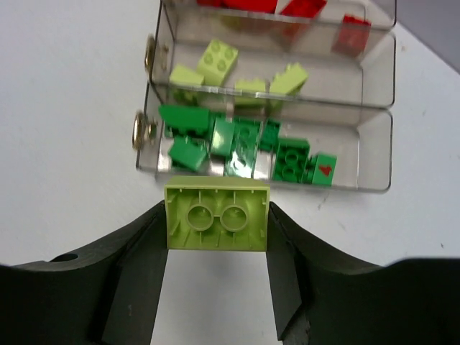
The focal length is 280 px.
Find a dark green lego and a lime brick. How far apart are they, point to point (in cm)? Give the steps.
Dark green lego: at (292, 151), depth ≈ 28.2 cm
Lime brick: at (214, 213), depth ≈ 13.1 cm
Offset in the image plane ≈ 8.2 cm
Depth offset = 28.2 - 13.1 = 15.1 cm
Total distance = √(offset in the image plane² + depth offset²) = √(8.2² + 15.1²) = 17.2 cm
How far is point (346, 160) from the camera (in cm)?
31.3
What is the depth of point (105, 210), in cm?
29.8
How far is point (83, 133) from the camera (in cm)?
30.7
